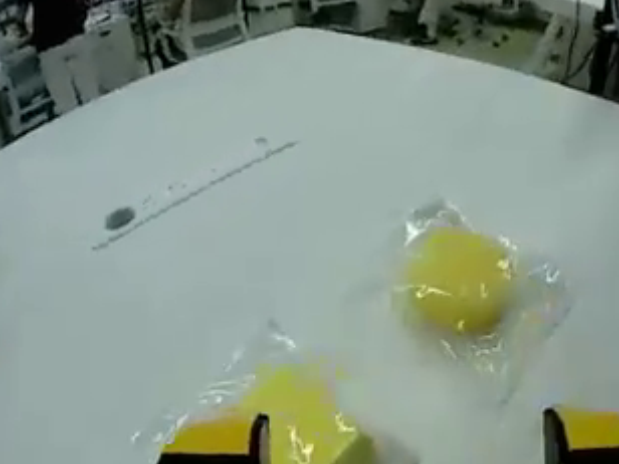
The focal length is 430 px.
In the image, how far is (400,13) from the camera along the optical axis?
4.04 metres

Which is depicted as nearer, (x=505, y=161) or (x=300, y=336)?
(x=300, y=336)

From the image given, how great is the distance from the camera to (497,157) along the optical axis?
1.508ft

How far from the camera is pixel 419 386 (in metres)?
0.26

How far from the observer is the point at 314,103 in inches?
25.53

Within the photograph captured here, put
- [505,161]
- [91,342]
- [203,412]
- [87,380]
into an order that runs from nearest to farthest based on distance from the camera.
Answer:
[203,412]
[87,380]
[91,342]
[505,161]

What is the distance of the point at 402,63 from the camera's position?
77.3 cm

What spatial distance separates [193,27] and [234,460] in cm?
292.3

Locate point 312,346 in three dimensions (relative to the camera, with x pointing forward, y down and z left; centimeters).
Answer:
(30.2, 8.2, 0.0)

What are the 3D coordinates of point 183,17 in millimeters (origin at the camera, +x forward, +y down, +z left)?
(2465, -1367, 893)

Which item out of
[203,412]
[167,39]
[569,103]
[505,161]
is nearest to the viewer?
[203,412]

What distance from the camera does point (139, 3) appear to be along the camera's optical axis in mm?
2875

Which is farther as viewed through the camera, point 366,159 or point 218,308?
point 366,159

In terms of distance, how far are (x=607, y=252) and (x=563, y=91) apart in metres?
0.42

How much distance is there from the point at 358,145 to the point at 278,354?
1.011ft

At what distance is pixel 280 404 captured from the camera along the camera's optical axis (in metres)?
0.22

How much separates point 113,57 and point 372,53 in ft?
8.13

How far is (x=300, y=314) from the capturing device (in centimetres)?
32.7

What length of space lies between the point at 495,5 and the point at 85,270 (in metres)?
3.92

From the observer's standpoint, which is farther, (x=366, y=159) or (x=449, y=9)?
(x=449, y=9)

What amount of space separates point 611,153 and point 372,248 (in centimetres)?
35.1

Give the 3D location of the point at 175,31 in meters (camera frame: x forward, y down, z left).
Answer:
(2.594, -1.330, 0.979)

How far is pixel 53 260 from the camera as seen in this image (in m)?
0.43
